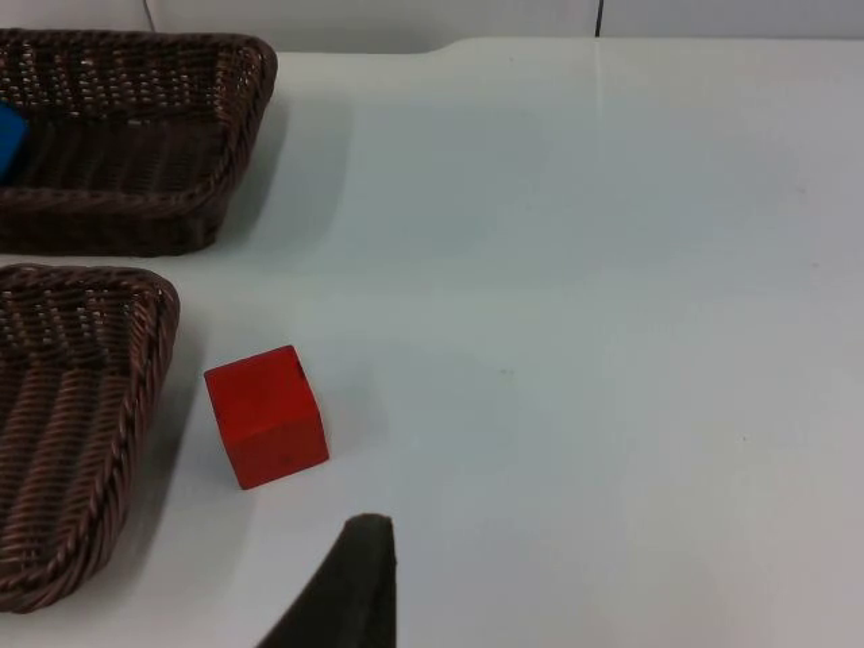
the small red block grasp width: 4.7 cm
